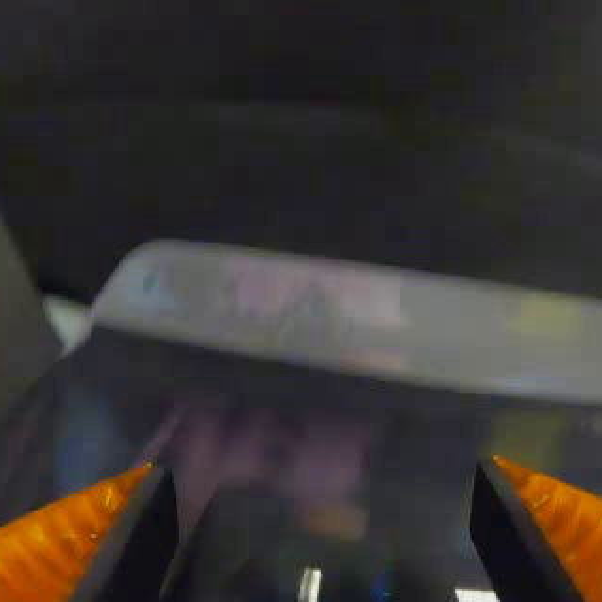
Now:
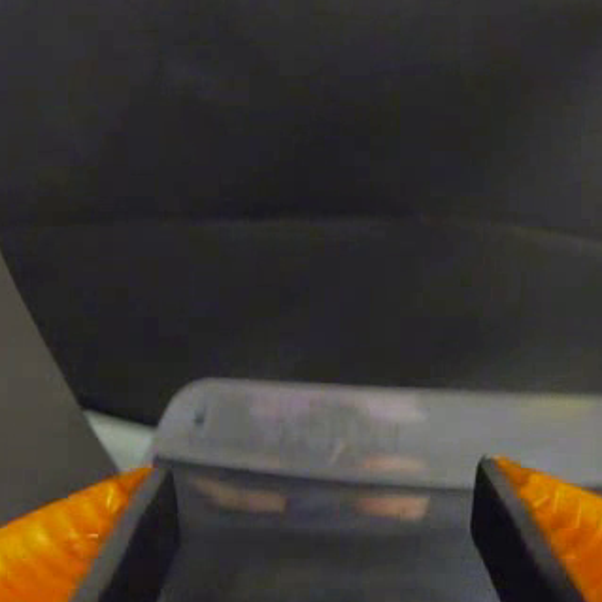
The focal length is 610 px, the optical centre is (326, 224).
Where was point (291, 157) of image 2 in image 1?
[286, 44]
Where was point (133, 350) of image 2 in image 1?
[105, 238]
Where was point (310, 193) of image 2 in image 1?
[303, 82]
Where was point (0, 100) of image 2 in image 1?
out of view
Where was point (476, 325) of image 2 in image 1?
[466, 236]
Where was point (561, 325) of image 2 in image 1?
[555, 245]
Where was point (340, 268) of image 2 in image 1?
[330, 164]
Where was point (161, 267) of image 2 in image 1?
[148, 153]
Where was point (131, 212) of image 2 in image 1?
[121, 95]
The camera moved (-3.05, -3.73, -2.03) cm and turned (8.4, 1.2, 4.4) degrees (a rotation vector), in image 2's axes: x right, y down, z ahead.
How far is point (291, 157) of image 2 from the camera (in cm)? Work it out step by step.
Same point in image 1: (286, 44)
Lens distortion: too large to triangulate
Estimated depth: about 65.4 cm
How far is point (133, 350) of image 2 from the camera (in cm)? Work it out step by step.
Same point in image 1: (105, 238)
Lens distortion: too large to triangulate
Estimated depth: about 84.7 cm
